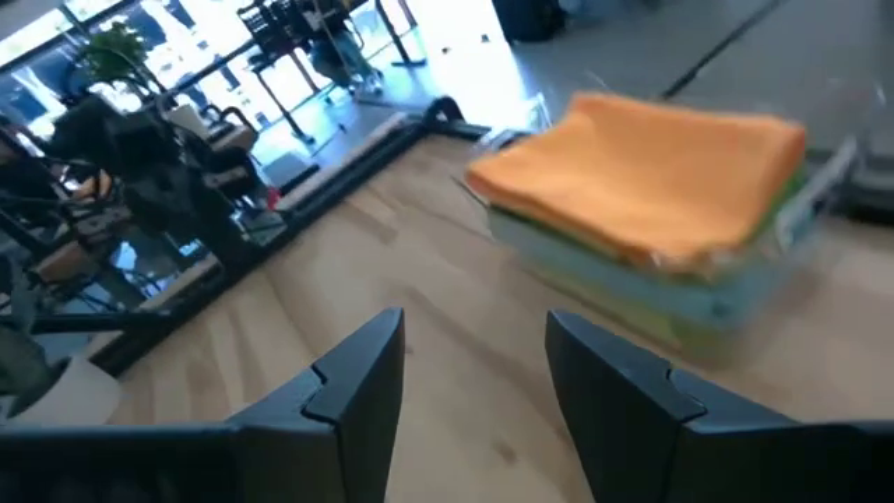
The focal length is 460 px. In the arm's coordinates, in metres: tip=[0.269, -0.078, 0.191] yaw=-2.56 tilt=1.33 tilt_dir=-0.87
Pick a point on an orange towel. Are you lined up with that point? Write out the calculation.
Orange towel: pixel (650, 179)
Going straight down, the gripper lands: below the picture
Gap right in the picture ≈ 0.093 m
Gap up in the picture ≈ 0.220 m
Picture right, in the arm's axes = (cos(yaw), sin(yaw)) = (cos(-2.56), sin(-2.56)) = (-0.836, -0.549)
Picture up, in the arm's axes = (-sin(yaw), cos(yaw)) = (0.549, -0.836)
Move = gap right * picture right + gap up * picture up = 0.093 * (-0.836, -0.549) + 0.220 * (0.549, -0.836) = (0.043, -0.235) m
Target = tip + move = (0.269, -0.078) + (0.043, -0.235) = (0.312, -0.313) m
Length of the move = sqrt(0.043^2 + (-0.235)^2) = 0.239 m
Lined up (within 0.02 m)? 0.239 >= 0.02, so no
